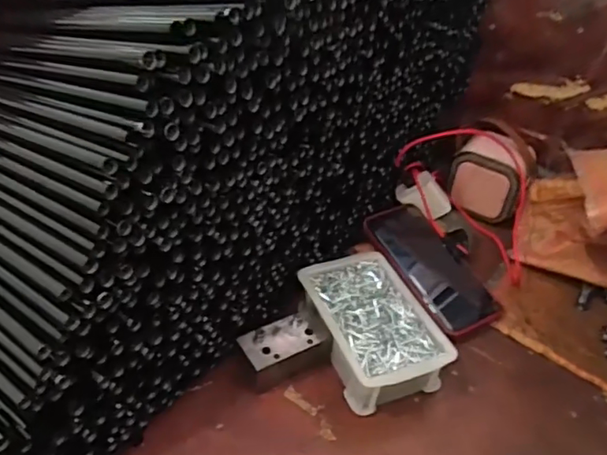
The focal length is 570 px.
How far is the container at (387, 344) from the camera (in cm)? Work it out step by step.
Edges: (353, 254), (408, 395)
Physical span ≈ 14.4 cm
Span in pixels = √((408 - 353)² + (395 - 254)²) = 151 px
Depth = focal length × physical span / span in pixels = 570 × 14.4 / 151 = 54.4 cm
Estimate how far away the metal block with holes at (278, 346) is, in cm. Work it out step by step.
Edges: (250, 364), (326, 329)
Physical span ≈ 7.7 cm
Span in pixels = √((326 - 250)² + (364 - 329)²) = 84 px
Depth = focal length × physical span / span in pixels = 570 × 7.7 / 84 = 52.2 cm
